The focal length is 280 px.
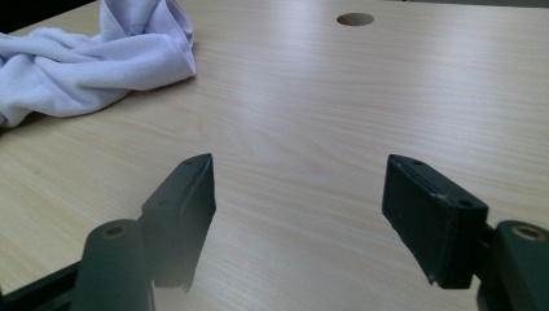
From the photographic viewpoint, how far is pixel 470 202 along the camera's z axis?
0.068 m

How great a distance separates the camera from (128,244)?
0.061 metres

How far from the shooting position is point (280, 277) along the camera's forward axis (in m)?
0.151

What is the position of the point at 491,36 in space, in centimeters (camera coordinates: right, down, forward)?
(24.0, -13.0, 30.8)

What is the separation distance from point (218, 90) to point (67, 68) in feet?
0.499

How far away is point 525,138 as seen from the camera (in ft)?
0.662

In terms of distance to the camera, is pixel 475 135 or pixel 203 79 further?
pixel 203 79

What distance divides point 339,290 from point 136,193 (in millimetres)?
152

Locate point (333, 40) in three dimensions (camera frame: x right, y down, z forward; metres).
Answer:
(0.073, -0.140, 0.343)

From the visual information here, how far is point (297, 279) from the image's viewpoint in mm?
149

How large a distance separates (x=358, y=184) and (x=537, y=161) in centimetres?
12.1

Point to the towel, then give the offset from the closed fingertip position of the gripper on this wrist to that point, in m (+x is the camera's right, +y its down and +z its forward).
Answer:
(91, 58), offset (-0.201, -0.108, 0.181)

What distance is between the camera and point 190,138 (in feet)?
0.791

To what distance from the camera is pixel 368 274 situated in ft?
0.482

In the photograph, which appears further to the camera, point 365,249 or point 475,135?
point 475,135

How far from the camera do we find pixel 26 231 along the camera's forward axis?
0.191 meters

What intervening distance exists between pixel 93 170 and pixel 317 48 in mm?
264

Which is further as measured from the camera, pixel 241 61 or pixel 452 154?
pixel 241 61
